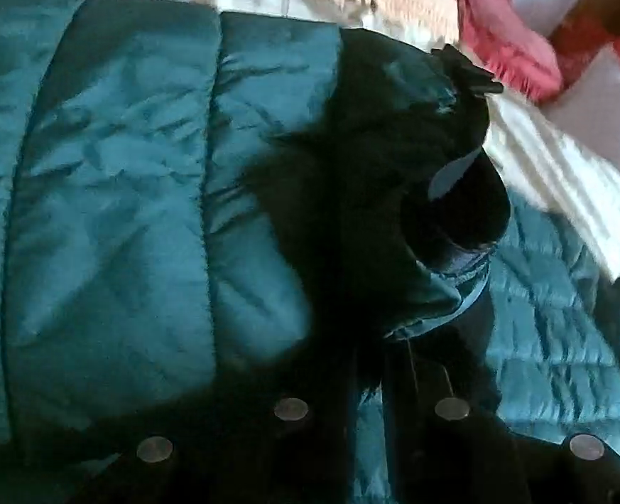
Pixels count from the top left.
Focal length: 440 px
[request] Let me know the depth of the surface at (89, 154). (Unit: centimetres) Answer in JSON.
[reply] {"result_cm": 11.7}
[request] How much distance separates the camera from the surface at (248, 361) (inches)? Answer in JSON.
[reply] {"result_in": 4.4}
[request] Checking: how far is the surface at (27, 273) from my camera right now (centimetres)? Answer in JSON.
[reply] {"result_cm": 10.1}
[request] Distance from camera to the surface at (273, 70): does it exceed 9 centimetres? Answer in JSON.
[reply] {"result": true}
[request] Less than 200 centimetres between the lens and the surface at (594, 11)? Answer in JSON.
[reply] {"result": true}
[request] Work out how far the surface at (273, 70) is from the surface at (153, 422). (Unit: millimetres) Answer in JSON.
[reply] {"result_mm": 114}
